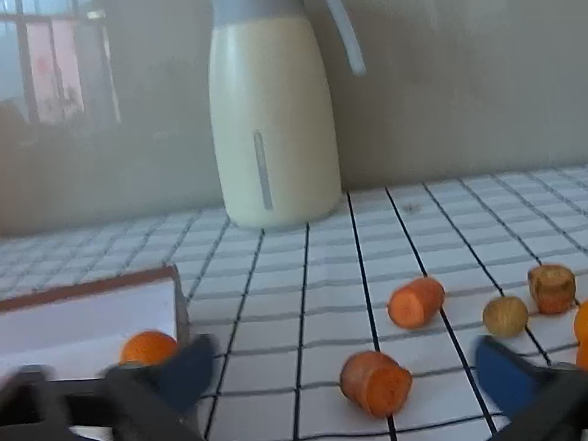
**Question:** The small brownish round fruit located at (x=506, y=315): which way does the carrot stub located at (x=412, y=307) have to move to get there, right or left?
**Answer:** right

**Question:** Answer right or left: where is the small brownish round fruit located at (x=506, y=315) relative to the cream thermos jug in the photo?
**Answer:** right

**Question:** Is the carrot stub broader than 6 centimetres?
**Answer:** no

**Question:** Answer right or left: where is the small brownish round fruit located at (x=506, y=315) relative to the small orange fruit located at (x=149, y=348) in the photo?
**Answer:** right

**Question:** The cream thermos jug is where the small brownish round fruit located at (x=506, y=315) needs to go. Does it have to move closer to the camera or farther from the camera?
**Answer:** farther

